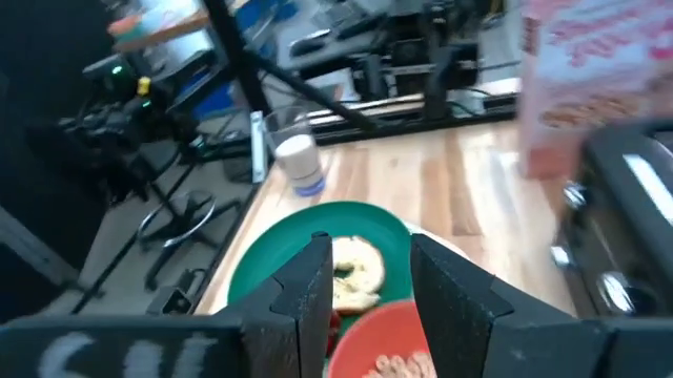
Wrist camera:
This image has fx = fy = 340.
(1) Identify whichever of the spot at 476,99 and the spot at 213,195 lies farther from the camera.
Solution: the spot at 213,195
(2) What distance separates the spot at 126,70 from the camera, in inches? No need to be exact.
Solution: 28 in
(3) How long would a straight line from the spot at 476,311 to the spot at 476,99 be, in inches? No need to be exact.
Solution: 29 in
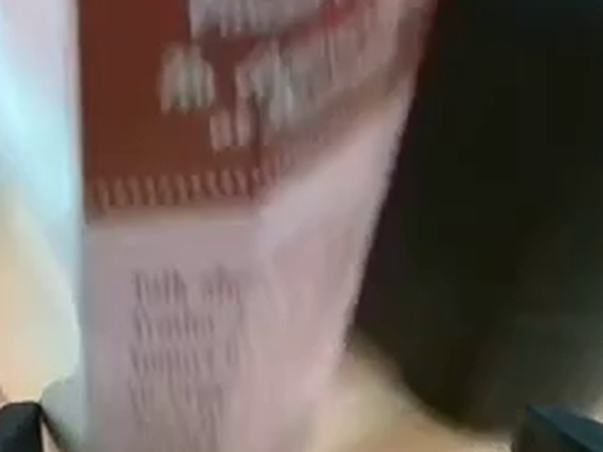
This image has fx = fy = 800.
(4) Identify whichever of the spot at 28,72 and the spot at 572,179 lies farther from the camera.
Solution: the spot at 572,179
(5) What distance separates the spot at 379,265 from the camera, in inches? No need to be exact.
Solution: 12 in
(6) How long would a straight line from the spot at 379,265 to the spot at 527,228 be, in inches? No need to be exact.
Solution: 3 in
